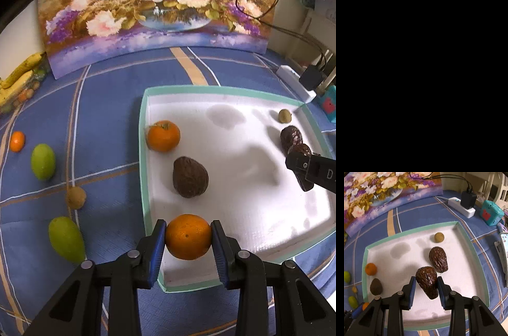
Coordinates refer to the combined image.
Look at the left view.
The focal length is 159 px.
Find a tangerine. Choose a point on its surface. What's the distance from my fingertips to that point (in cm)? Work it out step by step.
Where the fingertips would meet: pixel (185, 223), depth: about 13.1 cm
Tangerine: pixel (163, 136), depth: about 15.6 cm
Forward = object depth - fingertip depth = 15.6 - 13.1 = 2.5 cm
Right of the fingertips: about -2.3 cm
Down from the fingertips: about -8.1 cm
Distance = sqrt(forward^2 + right^2 + down^2) = sqrt(2.5^2 + (-2.3)^2 + (-8.1)^2) = 8.8 cm
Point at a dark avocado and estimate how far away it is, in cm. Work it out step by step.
Pixel: (189, 177)
Opposite edges: (190, 157), (190, 198)
Size in pixels = 198 - 157 = 41 px
Real size: about 3.9 cm
Depth = focal length * real size / size in pixels = 159 * 3.9 / 41 = 15.1 cm
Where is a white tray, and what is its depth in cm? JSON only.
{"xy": [235, 89], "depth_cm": 19.8}
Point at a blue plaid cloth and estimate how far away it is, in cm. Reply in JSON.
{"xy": [106, 103], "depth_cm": 19.8}
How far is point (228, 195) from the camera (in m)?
0.172
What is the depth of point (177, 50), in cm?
27.1
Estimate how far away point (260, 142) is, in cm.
20.2
